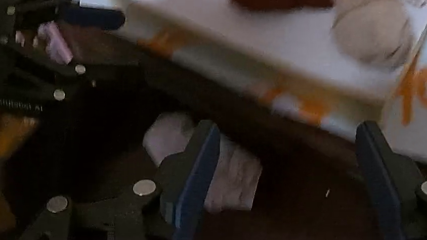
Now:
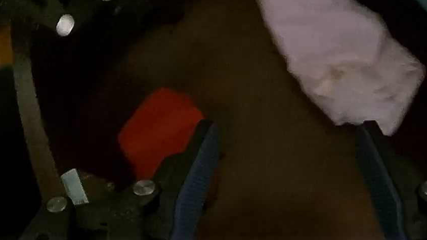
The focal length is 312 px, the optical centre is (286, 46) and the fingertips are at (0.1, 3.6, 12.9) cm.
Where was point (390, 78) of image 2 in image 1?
[237, 174]
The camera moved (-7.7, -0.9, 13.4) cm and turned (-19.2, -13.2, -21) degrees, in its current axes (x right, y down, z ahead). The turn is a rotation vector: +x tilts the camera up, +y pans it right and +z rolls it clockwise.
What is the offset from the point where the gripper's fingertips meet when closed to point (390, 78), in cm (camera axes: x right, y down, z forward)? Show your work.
Match in image 1: (237, 174)
Lens distortion: too large to triangulate
Estimated depth ≈ 19.7 cm
Right of the camera ≈ 6.9 cm
Down from the camera ≈ 2.1 cm
From the fingertips = (right, down, depth) - fingertips = (6.9, 2.1, 19.7) - (0.1, 3.6, 12.9) = (6.8, -1.5, 6.8) cm
Between the fingers? no
